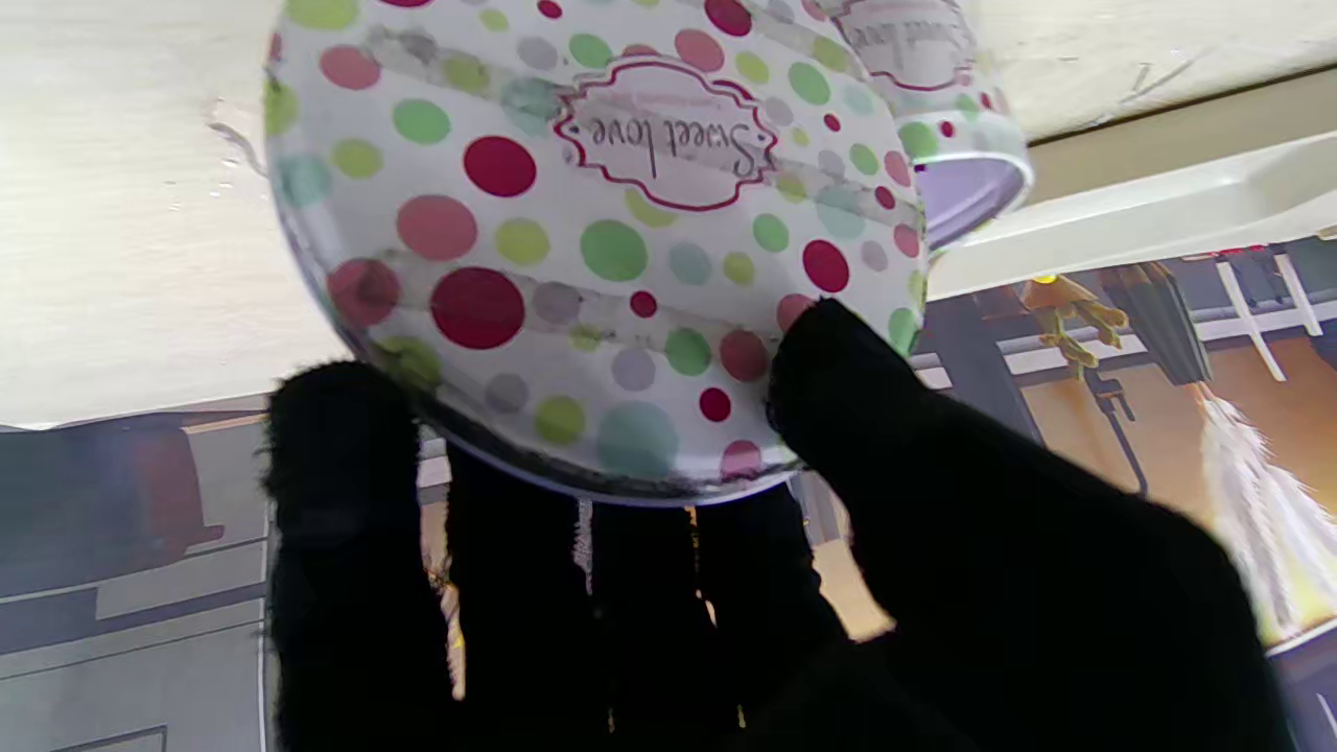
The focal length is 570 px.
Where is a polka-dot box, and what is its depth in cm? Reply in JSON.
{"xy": [591, 179], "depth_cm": 8.8}
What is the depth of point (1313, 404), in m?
0.789
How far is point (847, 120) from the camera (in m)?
0.114
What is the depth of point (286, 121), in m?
0.078
